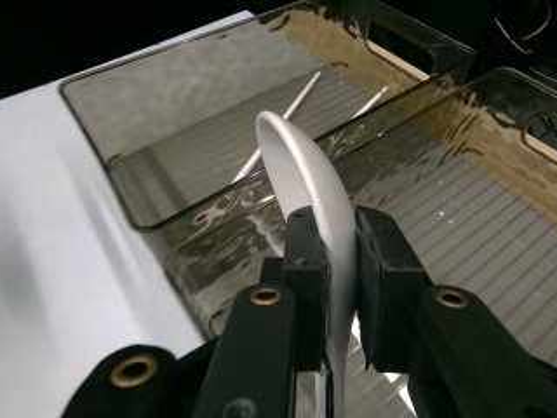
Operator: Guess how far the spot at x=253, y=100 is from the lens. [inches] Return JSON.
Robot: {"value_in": 14.3}
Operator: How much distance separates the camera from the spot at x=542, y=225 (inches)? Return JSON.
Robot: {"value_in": 10.2}
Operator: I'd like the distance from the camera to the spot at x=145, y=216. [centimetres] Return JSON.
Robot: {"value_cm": 29.1}
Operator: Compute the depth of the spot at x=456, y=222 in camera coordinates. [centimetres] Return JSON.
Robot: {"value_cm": 26.6}
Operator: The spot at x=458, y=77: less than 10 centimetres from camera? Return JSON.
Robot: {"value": false}
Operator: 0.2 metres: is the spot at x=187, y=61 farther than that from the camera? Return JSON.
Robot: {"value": true}
